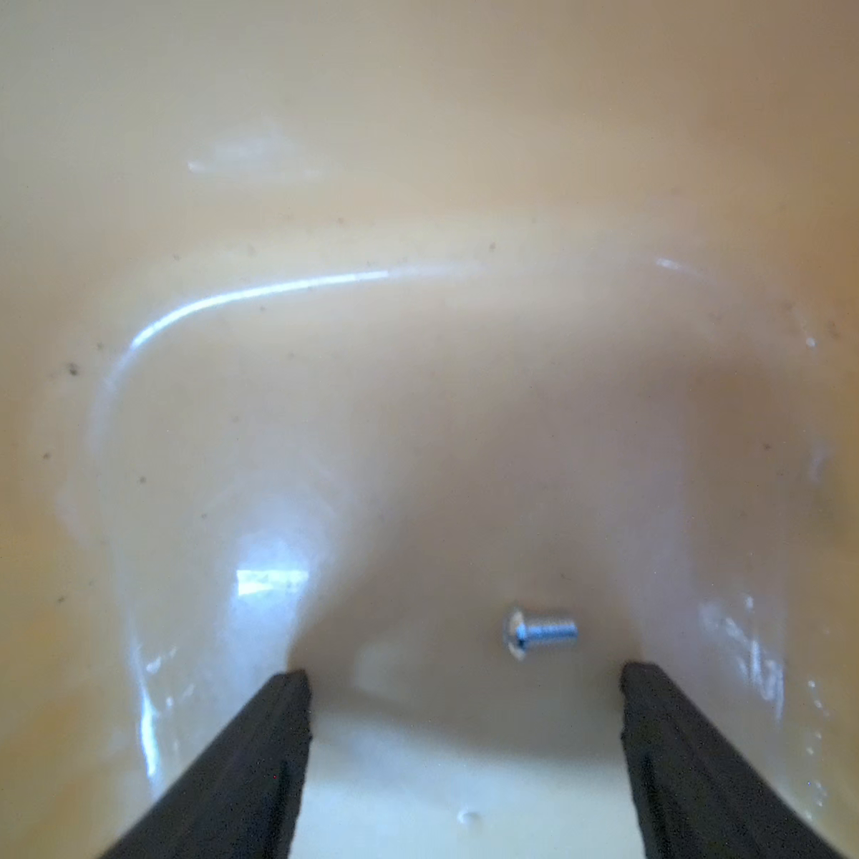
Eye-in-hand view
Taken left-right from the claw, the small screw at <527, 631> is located 1.3 cm right.
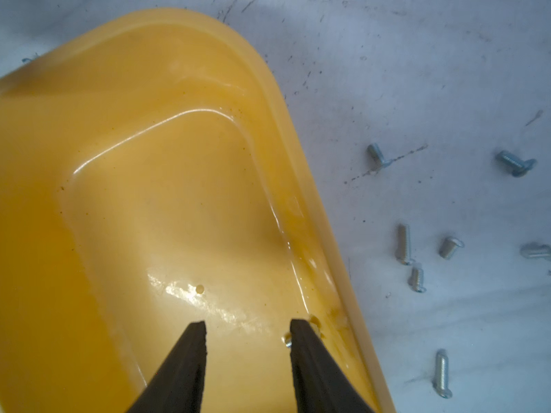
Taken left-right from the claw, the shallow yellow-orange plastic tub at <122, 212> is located 8.7 cm left.
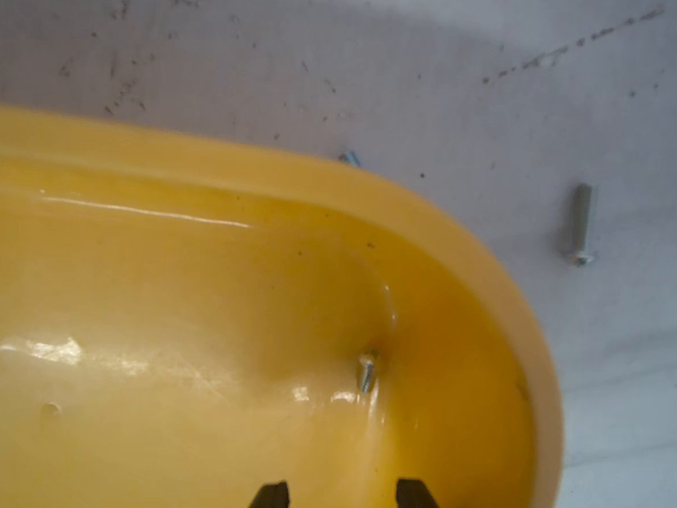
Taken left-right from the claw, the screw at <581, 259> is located 7.9 cm right.
